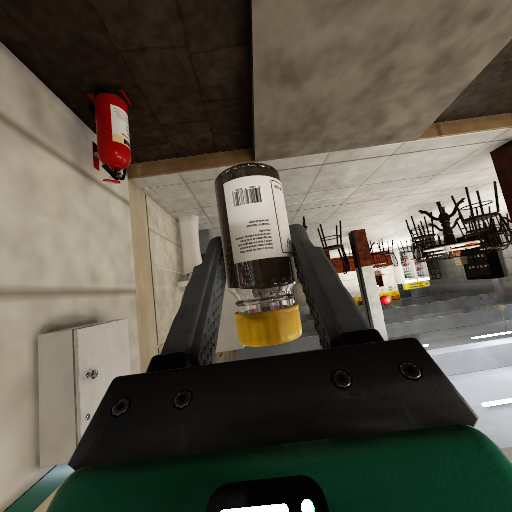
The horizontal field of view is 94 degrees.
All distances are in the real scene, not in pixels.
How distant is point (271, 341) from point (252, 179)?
0.089 metres

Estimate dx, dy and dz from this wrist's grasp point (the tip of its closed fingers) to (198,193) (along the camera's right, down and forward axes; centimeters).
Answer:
(-55.2, -58.8, 208.7)

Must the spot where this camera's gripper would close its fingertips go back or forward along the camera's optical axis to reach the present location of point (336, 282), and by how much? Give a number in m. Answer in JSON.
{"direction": "back", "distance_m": 0.068}

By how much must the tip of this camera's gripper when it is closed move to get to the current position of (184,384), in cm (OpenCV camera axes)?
(-1.9, 4.2, -11.0)

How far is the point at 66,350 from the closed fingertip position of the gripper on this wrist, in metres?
1.084

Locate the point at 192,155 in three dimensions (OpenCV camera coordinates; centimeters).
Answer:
(-50.3, -79.6, 186.5)

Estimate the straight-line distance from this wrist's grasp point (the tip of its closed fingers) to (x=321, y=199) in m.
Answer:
2.963

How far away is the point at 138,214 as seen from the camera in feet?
6.321

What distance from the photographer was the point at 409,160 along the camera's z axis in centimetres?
221.4

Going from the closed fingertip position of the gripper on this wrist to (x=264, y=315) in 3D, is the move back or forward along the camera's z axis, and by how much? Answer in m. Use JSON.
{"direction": "back", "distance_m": 0.043}

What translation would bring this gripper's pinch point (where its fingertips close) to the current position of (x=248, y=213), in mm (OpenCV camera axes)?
(-5, -13, -38)

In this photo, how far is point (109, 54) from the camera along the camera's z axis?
3.381 feet

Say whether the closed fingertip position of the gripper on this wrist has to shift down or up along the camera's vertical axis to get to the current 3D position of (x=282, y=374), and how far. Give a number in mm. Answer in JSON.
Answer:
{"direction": "down", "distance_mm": 39}

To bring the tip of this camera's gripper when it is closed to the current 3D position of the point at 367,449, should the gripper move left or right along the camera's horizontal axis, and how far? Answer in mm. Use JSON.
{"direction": "right", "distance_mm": 19}

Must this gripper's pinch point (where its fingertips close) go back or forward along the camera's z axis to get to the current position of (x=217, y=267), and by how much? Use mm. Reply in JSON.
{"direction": "back", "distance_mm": 40}

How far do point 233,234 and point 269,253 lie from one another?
0.023 metres

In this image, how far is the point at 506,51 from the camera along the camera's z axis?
131.5 centimetres

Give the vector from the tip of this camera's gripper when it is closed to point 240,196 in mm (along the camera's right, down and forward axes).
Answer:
(-10, -23, -36)

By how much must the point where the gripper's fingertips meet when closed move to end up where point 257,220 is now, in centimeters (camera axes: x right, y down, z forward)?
(0.0, -0.9, -3.9)

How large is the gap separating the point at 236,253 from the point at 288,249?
30 millimetres
